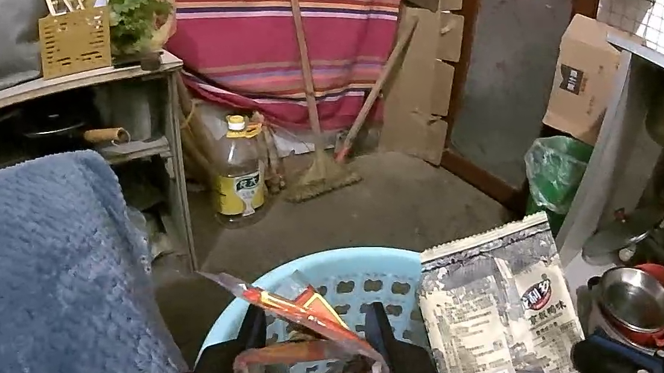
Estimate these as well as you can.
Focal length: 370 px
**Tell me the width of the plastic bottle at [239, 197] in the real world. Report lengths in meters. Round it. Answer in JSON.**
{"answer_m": 0.13}

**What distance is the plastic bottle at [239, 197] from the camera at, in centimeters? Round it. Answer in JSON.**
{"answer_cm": 109}

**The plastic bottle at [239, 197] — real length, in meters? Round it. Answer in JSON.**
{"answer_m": 0.33}

